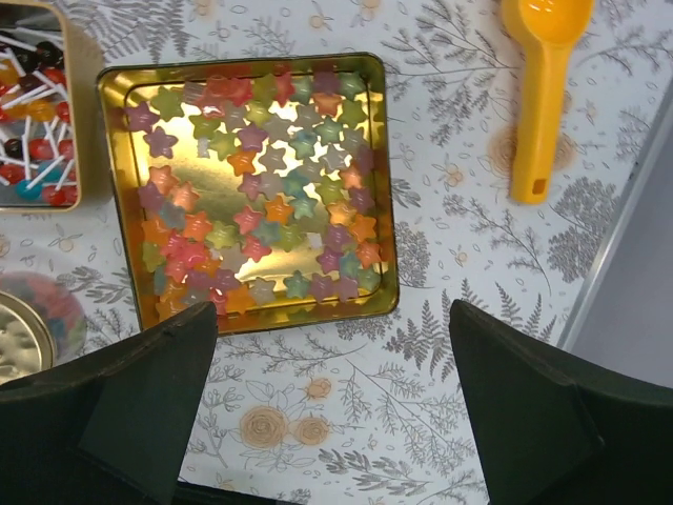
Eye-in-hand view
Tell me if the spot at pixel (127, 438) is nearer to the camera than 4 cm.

No.

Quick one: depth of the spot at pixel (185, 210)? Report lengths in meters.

~0.296 m.

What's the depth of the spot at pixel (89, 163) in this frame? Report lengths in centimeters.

~25.0 cm.

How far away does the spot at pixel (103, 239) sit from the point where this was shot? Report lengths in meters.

~0.298 m.

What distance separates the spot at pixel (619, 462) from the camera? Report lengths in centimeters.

~6.0 cm.

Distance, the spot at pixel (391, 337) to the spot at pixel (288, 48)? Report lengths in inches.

~9.3 in.

